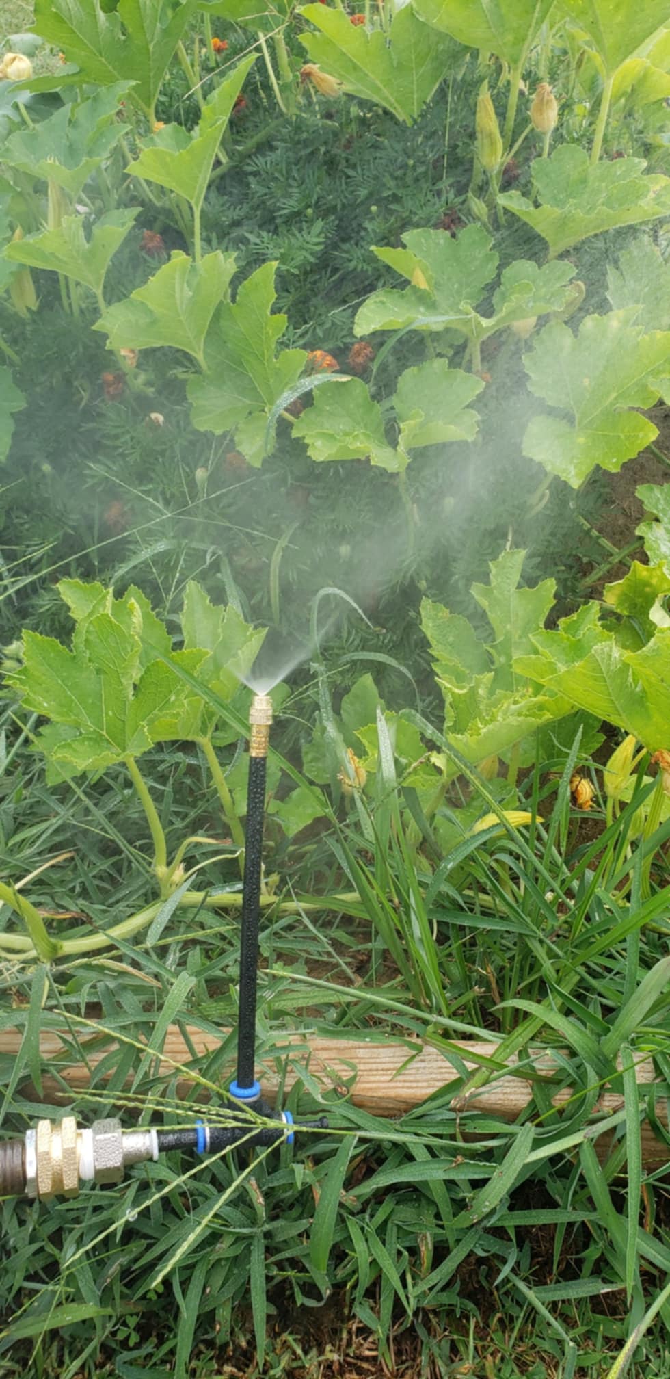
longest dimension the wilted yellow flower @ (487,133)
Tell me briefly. Estimated 69 millimeters.
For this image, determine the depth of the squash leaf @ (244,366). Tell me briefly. Roughly 1019 millimeters from the viewpoint.
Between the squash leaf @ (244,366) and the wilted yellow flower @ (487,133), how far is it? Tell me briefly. approx 271 millimeters
